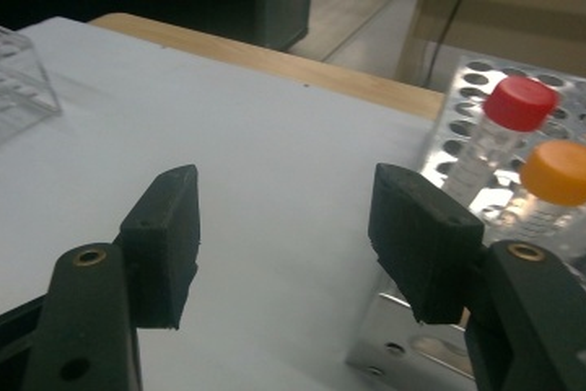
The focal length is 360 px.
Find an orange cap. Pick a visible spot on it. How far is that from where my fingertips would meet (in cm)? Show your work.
Where the fingertips would meet: at (288, 216), depth ≈ 11.2 cm
Orange cap: at (564, 168), depth ≈ 10.4 cm
Ahead = object depth − fingertip depth = 10.4 − 11.2 = -0.8 cm
Right of the fingertips ≈ 8.2 cm
Down from the fingertips ≈ -1.4 cm
Total distance = √(ahead² + right² + down²) = √((-0.8)² + 8.2² + (-1.4)²) = 8.4 cm
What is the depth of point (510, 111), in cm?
12.3
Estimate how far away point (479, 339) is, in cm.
6.9
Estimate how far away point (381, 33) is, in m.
2.228
